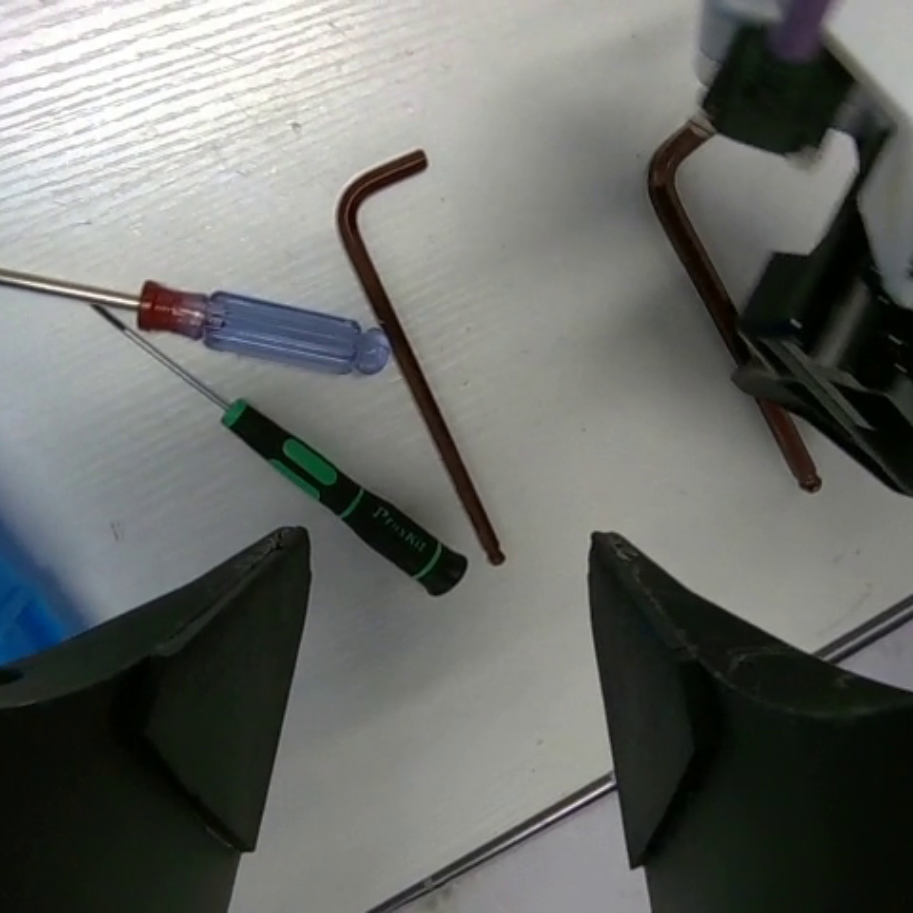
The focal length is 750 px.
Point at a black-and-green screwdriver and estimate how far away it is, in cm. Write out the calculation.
Pixel: (345, 499)
Opposite edges: (100, 306), (457, 582)
Span in pixels = √((457 − 100)² + (582 − 306)²) = 451 px
True span ≈ 14.5 cm
Depth = focal length × true span ÷ span in pixels = 750 × 14.5 ÷ 451 = 24.1 cm
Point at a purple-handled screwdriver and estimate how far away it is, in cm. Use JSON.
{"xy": [288, 333], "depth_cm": 22.6}
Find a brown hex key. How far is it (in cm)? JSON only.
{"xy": [425, 387], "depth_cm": 25.5}
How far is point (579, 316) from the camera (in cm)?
26.6
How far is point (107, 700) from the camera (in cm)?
7.0
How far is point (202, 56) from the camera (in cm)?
20.8
